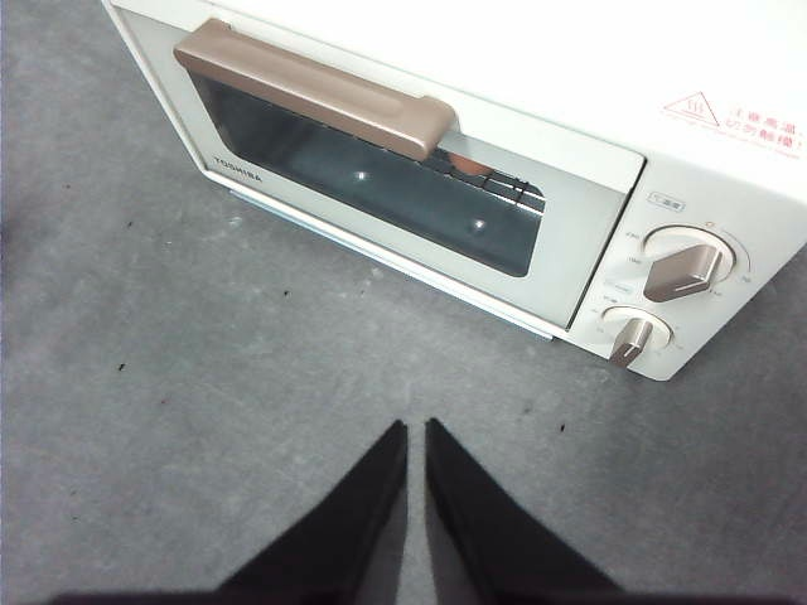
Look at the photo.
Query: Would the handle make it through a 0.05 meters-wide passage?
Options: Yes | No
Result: Yes
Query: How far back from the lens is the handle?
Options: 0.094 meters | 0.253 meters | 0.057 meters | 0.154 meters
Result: 0.253 meters
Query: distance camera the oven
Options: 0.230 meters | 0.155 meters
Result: 0.230 meters
